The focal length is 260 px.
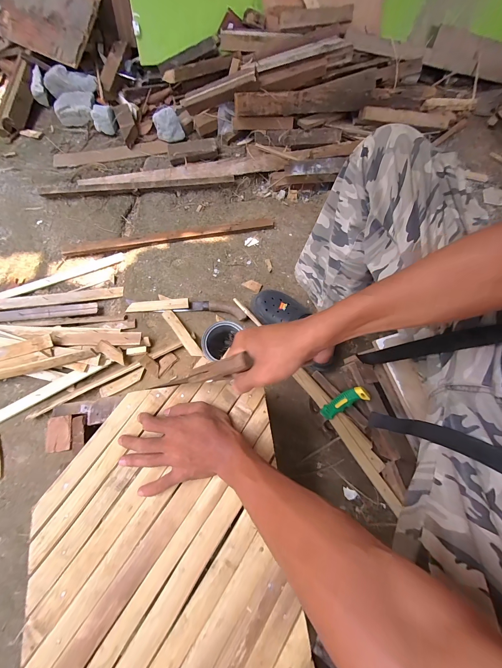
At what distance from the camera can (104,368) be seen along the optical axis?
0.718 metres

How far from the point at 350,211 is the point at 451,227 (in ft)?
0.528

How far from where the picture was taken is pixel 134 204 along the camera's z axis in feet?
2.840

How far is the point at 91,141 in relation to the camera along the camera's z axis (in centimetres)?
89.7

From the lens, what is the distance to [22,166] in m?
0.859

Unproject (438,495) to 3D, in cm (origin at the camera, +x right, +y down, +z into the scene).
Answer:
(20.7, 17.5, 32.1)

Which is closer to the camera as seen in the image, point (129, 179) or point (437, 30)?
point (129, 179)

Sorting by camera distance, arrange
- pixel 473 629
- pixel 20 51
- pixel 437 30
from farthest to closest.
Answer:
pixel 437 30 > pixel 20 51 > pixel 473 629

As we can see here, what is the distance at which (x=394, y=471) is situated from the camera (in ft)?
2.218

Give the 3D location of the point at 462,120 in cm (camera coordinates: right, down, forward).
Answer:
(86.0, -88.5, 102.7)

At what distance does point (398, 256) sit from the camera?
1.374 feet

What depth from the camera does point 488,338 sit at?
0.352m

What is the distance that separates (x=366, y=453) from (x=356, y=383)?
17.0 centimetres

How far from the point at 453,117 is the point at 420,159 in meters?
1.056

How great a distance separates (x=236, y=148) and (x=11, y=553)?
131.0 centimetres

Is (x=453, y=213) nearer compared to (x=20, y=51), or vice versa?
(x=453, y=213)

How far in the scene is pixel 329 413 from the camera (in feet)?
2.224

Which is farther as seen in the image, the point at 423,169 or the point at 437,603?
the point at 423,169

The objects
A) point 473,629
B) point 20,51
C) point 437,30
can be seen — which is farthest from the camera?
point 437,30

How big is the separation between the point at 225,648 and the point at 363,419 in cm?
47.4

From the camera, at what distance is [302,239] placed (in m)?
0.844

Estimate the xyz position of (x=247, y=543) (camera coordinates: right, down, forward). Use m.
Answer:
(-0.007, 0.277, 0.386)

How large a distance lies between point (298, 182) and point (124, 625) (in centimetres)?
107.7
